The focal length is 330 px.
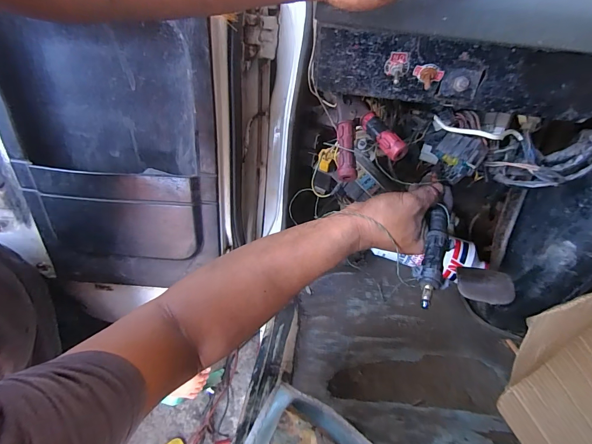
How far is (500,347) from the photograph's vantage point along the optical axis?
586 mm

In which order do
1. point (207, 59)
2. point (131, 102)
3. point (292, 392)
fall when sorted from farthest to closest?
point (131, 102), point (207, 59), point (292, 392)

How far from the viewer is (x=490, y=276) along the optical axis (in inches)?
19.61

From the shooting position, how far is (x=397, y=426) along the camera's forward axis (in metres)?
0.468

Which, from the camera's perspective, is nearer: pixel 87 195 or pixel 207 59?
pixel 207 59

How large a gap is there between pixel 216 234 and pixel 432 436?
0.449m

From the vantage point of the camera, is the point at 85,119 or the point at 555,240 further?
the point at 85,119

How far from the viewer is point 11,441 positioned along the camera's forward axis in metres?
0.178

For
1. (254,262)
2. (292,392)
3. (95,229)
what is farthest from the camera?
(95,229)

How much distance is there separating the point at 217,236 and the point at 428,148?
37.6 centimetres

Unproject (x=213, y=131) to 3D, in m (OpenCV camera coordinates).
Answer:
(-0.123, -0.134, 0.491)

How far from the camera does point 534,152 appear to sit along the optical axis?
1.365 feet

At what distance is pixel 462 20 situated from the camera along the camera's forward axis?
281mm

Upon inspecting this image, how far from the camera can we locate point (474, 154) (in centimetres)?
40.2

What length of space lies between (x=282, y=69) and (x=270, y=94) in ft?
0.177

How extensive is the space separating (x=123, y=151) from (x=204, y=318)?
13.44 inches

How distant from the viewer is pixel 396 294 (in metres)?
0.650

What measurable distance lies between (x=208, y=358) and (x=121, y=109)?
0.389 metres

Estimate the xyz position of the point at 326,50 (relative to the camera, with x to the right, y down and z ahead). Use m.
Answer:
(0.030, -0.173, 0.334)

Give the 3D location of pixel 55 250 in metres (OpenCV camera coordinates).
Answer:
(-0.438, 0.053, 0.602)

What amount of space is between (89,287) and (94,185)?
0.901 feet

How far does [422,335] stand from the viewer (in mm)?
594
